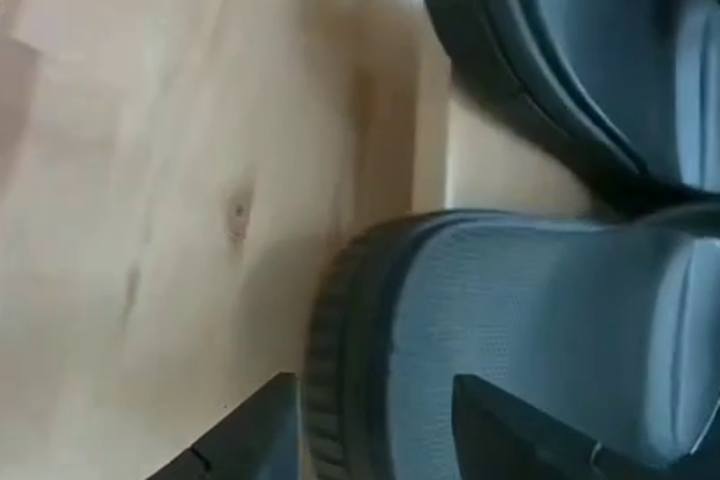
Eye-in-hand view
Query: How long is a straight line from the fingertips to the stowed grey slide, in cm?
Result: 9.2cm.
